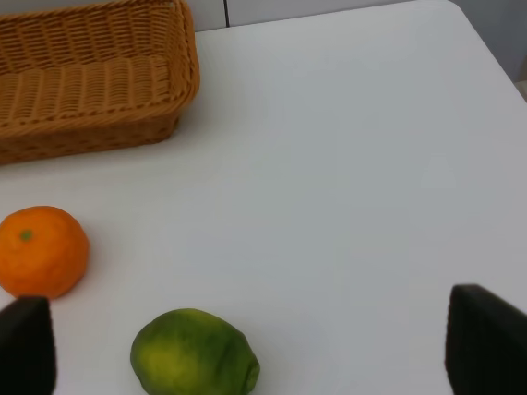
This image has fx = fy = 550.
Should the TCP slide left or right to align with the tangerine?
left
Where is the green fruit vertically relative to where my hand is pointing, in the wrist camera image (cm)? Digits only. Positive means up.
-14.9
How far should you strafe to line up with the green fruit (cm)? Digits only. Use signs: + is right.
-2.4
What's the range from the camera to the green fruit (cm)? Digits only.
33.0
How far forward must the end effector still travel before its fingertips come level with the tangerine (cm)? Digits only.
25.8
